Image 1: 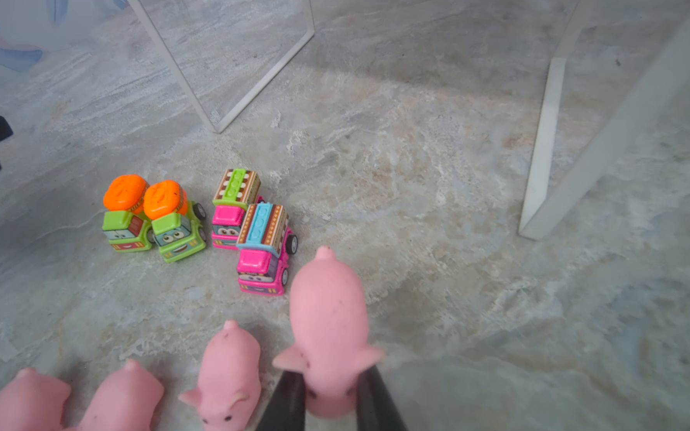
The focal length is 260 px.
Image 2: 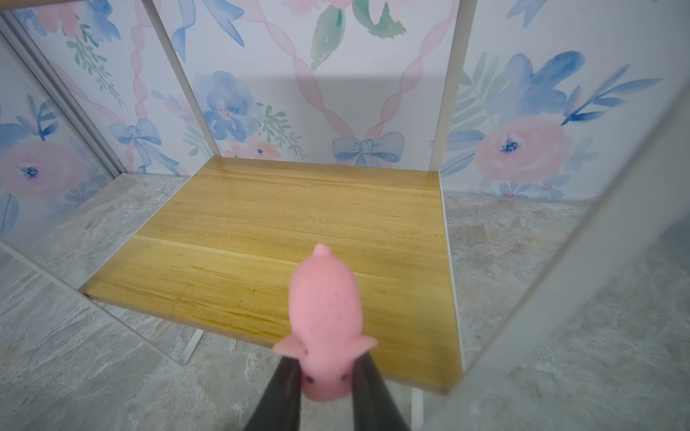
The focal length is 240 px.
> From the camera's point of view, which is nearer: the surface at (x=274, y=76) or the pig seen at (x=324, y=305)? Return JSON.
{"answer": "pig seen at (x=324, y=305)"}
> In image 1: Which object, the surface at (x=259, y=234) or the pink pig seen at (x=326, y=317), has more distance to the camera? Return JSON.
{"answer": "surface at (x=259, y=234)"}
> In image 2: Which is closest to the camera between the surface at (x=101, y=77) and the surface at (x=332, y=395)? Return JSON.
{"answer": "surface at (x=332, y=395)"}
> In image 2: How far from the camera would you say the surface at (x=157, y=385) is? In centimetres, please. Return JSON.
{"answer_cm": 29.4}
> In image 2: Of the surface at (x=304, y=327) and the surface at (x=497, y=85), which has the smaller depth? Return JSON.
{"answer": "surface at (x=304, y=327)"}
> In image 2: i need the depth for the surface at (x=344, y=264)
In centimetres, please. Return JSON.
{"answer_cm": 9.4}
